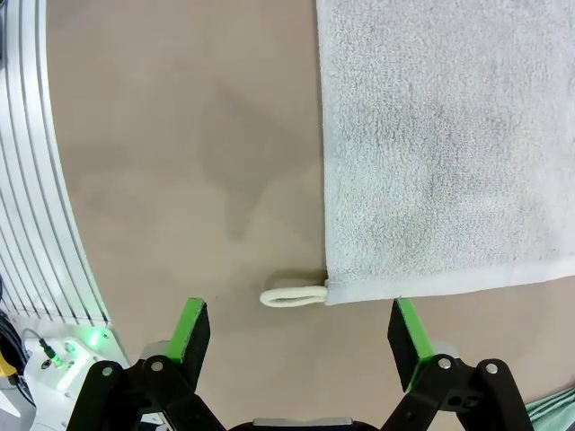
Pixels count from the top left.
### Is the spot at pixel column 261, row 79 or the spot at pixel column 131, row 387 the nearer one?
the spot at pixel column 131, row 387

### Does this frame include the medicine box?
no

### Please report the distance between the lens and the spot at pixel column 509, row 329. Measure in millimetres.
199 mm

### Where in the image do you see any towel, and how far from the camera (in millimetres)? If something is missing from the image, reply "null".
column 449, row 145, 146 mm

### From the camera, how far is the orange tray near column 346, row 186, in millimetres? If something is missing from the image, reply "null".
null

